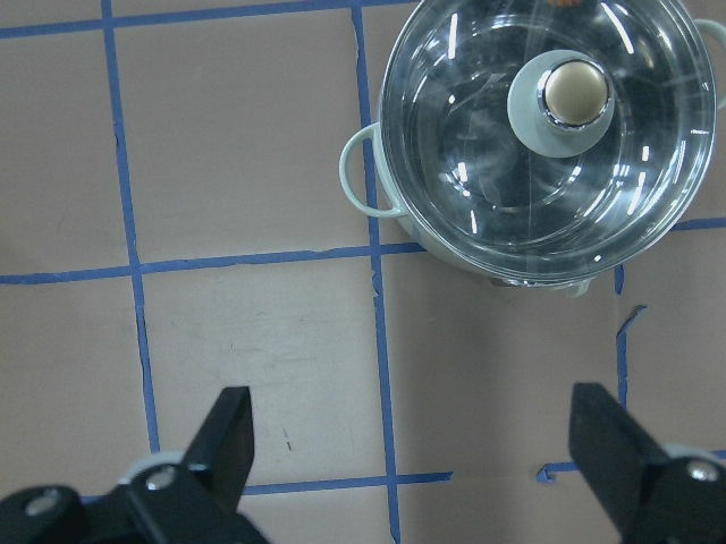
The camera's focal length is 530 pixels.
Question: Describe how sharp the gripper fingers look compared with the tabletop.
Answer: Blurrier than the tabletop

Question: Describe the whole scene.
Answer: A light-coloured pot with a clear glass lid and side handles sits at the upper right of a plain tabletop marked with a grid of blue tape. Two dark gripper fingers reach in from the bottom corners, and nothing is held between them.

Question: Which of the knob at pixel (x=572, y=93) and the point at (x=410, y=315) is the camera farther from?
Answer: Looks like the point at (x=410, y=315).

Question: Measure how far the knob at pixel (x=572, y=93) and the point at (x=559, y=525) are from each other. (in metres)
Answer: 0.436 meters

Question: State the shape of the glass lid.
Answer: Round

